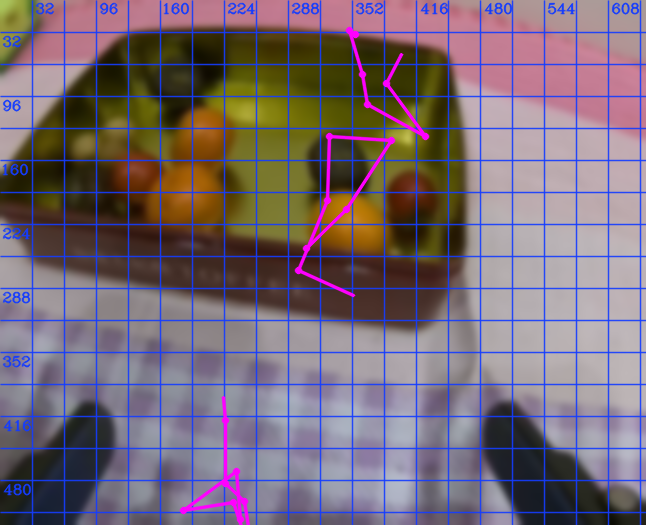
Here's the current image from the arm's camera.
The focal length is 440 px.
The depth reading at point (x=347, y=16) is 38.3 cm.
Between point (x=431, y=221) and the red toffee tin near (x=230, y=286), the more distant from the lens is point (x=431, y=221).
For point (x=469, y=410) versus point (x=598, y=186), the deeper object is point (x=598, y=186).
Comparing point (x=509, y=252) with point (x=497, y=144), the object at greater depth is point (x=497, y=144).
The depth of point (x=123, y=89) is 29.0 cm.
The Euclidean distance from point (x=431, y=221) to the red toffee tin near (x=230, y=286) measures 10.9 cm.
